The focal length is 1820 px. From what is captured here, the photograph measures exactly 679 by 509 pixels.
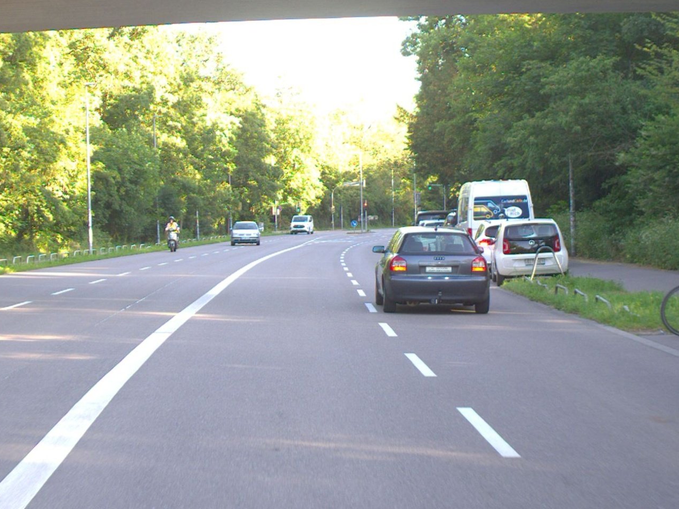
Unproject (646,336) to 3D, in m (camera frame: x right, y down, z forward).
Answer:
(3.98, 1.06, 23.81)

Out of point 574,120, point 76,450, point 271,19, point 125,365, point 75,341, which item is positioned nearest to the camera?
point 76,450

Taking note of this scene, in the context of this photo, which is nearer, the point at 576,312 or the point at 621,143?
the point at 576,312

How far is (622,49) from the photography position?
55.8 m

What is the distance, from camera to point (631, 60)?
171ft

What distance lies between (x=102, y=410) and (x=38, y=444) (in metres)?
2.10

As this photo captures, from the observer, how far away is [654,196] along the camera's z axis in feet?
170

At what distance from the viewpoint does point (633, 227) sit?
52845 mm

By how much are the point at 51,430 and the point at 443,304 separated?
52.6 feet

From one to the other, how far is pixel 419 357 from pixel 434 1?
45.6 ft

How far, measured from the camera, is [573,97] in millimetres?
56494

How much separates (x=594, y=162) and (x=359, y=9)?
31.0 meters

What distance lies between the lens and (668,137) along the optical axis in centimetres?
4773

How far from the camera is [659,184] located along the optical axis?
157 ft

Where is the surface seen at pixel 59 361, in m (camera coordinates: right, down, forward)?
(-2.89, 1.10, 18.78)

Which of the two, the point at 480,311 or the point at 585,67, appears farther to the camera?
the point at 585,67

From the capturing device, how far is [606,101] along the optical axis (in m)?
50.5

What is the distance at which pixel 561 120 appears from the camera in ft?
171

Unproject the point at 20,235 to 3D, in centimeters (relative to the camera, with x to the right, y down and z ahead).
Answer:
(-1359, -82, 7740)

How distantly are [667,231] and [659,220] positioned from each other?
2510 millimetres

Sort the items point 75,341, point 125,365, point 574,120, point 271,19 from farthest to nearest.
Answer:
point 574,120
point 271,19
point 75,341
point 125,365

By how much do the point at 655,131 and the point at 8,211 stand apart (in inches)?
1338

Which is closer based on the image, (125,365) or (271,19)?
(125,365)
